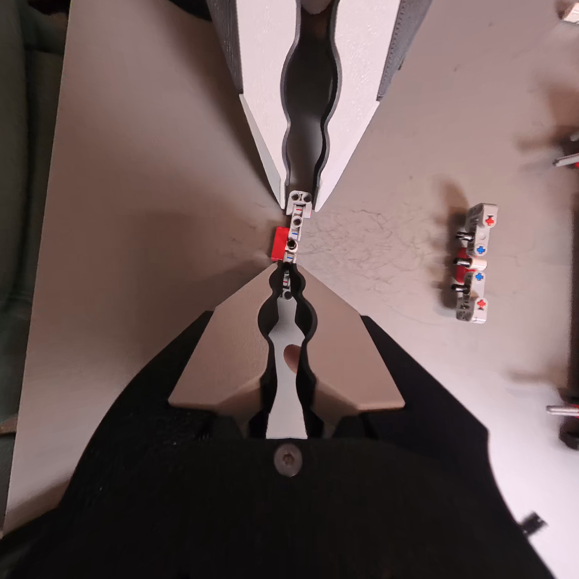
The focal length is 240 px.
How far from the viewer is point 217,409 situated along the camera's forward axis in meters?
0.06

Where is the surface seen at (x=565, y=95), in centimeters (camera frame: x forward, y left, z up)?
(15.9, -18.1, 12.7)

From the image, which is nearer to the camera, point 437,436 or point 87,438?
point 437,436

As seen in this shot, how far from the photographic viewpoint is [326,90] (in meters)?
0.17

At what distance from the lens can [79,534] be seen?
4.1cm

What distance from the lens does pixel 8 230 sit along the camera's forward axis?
164 millimetres

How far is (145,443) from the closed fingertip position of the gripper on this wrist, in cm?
11.4

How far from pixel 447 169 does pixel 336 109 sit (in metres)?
0.09

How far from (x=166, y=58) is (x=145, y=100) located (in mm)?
34

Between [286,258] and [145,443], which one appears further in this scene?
[286,258]

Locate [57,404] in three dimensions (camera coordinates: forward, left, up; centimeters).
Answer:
(17.3, 16.5, -8.2)

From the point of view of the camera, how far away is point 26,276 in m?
0.18

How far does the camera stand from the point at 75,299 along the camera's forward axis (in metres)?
0.17

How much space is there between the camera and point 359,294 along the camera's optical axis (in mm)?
165

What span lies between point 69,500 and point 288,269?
0.13 metres

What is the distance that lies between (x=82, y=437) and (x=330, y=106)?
26.3 centimetres

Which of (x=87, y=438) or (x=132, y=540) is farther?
(x=87, y=438)

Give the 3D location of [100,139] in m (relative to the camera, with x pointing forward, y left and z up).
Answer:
(0.174, 0.136, 0.108)

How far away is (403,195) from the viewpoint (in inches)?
6.46

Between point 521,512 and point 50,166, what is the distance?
0.40m

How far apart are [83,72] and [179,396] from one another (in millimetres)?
246

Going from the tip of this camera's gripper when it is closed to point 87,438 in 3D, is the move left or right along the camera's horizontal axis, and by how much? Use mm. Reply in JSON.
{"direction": "left", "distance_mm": 143}

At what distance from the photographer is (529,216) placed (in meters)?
0.16

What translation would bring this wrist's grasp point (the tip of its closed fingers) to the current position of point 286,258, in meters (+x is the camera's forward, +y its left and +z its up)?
(0.008, 0.002, 0.006)

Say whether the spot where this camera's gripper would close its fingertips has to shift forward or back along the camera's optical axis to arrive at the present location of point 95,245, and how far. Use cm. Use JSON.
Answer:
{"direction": "forward", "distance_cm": 2.1}
